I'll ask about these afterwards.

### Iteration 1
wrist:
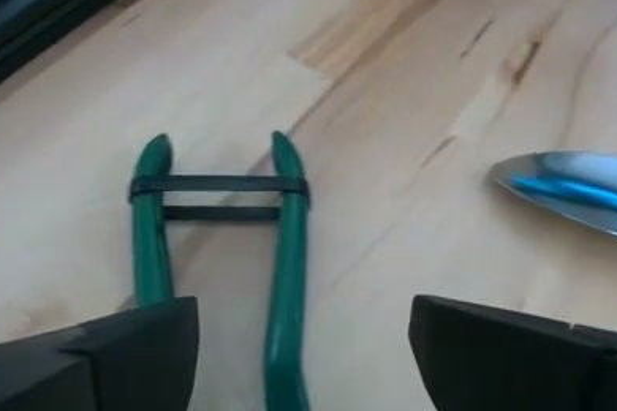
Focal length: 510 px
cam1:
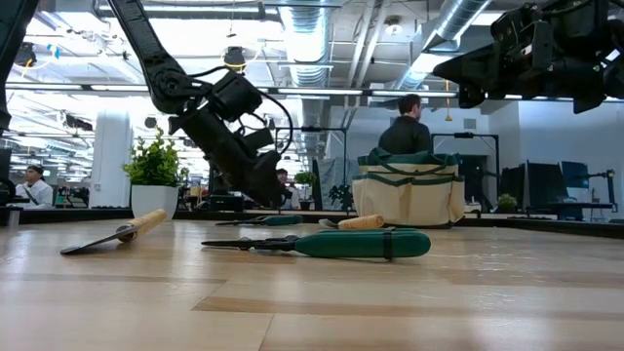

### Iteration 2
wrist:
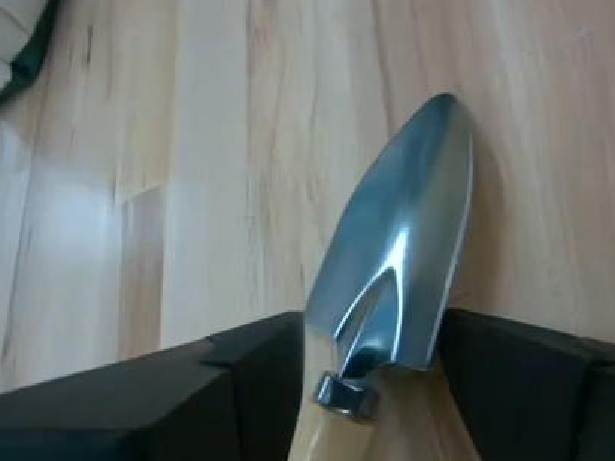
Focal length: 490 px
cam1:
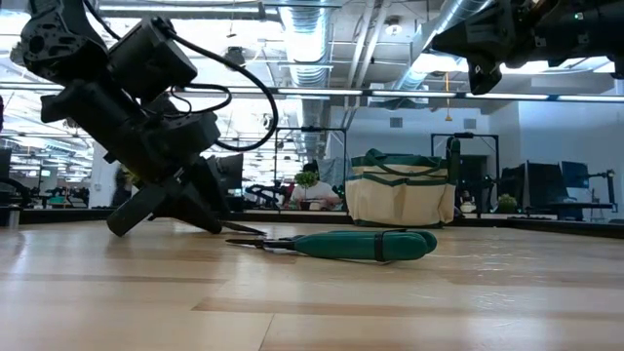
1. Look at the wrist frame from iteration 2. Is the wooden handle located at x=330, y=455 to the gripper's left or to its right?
left
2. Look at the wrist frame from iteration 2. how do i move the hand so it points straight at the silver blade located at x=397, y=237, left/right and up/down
4mm right / 23mm up
